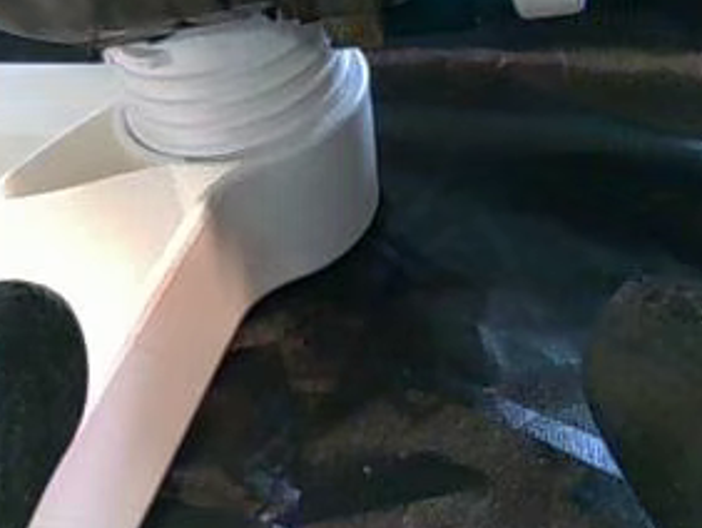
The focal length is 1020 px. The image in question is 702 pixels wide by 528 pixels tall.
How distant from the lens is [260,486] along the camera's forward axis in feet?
0.595

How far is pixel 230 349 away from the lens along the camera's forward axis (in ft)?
0.680

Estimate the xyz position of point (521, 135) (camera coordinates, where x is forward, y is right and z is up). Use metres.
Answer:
(0.239, 0.039, 0.030)

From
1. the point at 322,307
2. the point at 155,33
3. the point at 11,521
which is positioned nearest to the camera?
the point at 11,521

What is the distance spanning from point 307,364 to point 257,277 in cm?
2.2

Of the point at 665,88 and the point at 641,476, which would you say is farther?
the point at 665,88

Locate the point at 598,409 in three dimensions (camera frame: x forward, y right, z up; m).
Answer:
(0.103, 0.024, -0.014)

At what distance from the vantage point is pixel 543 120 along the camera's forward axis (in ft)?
0.791

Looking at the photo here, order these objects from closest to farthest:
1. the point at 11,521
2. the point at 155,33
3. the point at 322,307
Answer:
1. the point at 11,521
2. the point at 155,33
3. the point at 322,307

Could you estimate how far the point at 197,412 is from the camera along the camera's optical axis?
0.645 feet

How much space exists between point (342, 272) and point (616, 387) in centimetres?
12.3

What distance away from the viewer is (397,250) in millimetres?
220

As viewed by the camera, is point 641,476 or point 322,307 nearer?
point 641,476

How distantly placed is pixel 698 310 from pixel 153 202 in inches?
5.04

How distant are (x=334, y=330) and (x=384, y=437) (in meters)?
0.030

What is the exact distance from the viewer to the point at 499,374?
0.190 meters

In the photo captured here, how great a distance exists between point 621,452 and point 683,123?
5.89 inches

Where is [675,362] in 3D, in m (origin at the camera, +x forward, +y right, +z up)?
(0.089, 0.027, -0.008)

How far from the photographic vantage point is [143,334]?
0.167 metres

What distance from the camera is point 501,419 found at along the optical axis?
182mm

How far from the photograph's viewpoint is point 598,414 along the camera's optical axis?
0.339ft

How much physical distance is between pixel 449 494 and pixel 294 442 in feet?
0.102

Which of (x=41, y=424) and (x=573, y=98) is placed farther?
(x=573, y=98)
